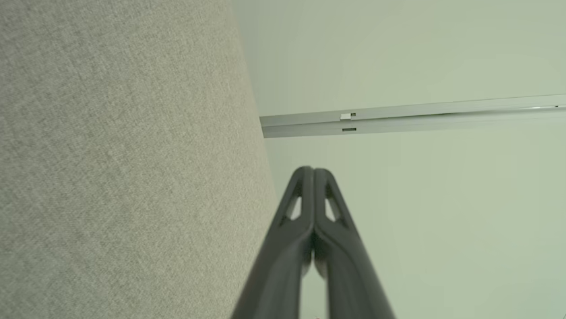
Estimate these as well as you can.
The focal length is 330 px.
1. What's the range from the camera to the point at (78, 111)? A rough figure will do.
around 16 cm
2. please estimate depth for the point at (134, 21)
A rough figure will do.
around 20 cm
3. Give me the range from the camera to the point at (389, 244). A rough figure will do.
around 98 cm
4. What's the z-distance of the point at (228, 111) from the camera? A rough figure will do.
around 33 cm
